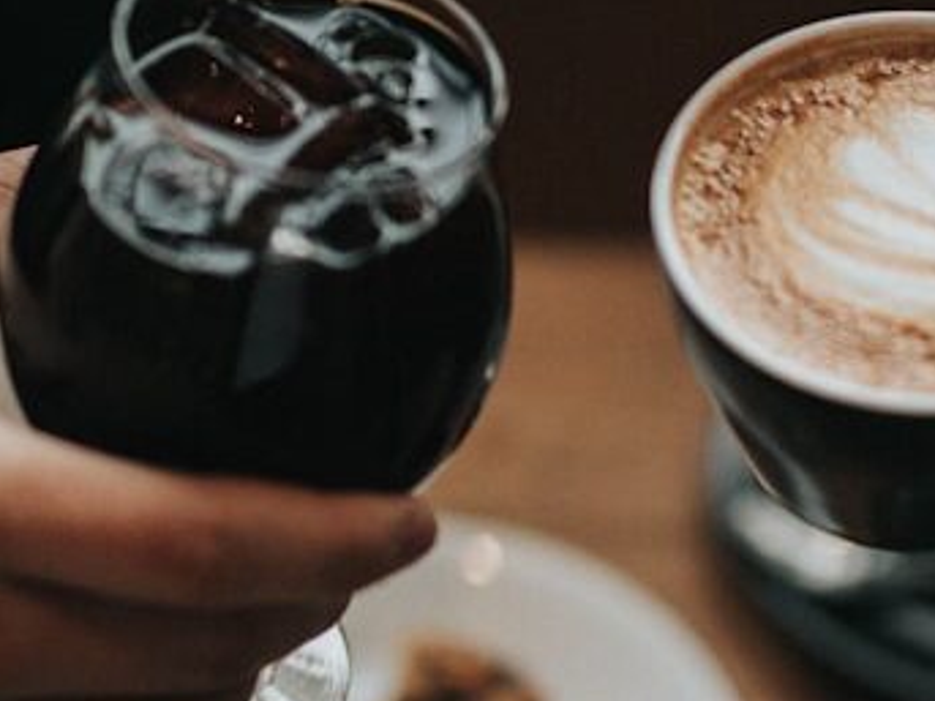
Question: What's the depth of the ice cube located at 222,91 in this frame? Tell me briefly.
Answer: Maybe 63.7cm.

